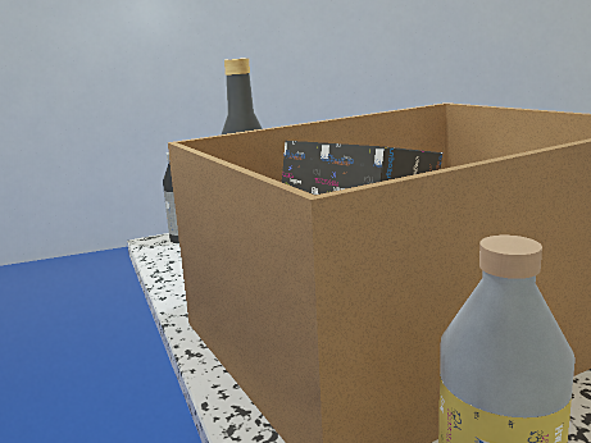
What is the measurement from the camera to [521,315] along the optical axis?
295 mm

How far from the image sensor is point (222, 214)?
1.594 feet

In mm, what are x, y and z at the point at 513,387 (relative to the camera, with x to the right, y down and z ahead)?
(109, 83, 291)

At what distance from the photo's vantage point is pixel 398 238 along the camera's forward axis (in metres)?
0.386

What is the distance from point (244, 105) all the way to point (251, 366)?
31.2 cm

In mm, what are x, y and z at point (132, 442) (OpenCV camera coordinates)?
(-447, 605, 1512)

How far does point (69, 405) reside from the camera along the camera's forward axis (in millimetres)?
1679

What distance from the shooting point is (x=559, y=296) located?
0.494 metres

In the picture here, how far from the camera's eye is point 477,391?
11.84 inches

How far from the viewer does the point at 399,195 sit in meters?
0.377

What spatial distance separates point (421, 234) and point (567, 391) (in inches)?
5.28

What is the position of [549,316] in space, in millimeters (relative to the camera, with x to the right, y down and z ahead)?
(132, 50, 302)

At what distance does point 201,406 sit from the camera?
1.670ft

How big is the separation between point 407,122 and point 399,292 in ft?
1.294

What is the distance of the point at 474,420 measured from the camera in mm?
307
